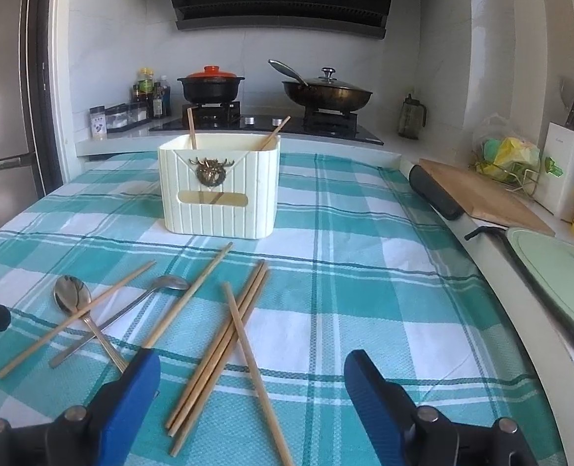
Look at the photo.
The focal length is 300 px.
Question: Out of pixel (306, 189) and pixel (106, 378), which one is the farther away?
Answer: Pixel (306, 189).

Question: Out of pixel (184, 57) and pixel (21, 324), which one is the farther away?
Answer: Pixel (184, 57).

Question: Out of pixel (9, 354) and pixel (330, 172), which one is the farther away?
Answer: Pixel (330, 172).

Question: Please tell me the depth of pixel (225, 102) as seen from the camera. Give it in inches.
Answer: 40.8 inches.

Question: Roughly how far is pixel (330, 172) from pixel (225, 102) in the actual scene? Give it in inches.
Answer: 21.9 inches.

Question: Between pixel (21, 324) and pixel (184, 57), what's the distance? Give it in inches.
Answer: 53.2 inches.

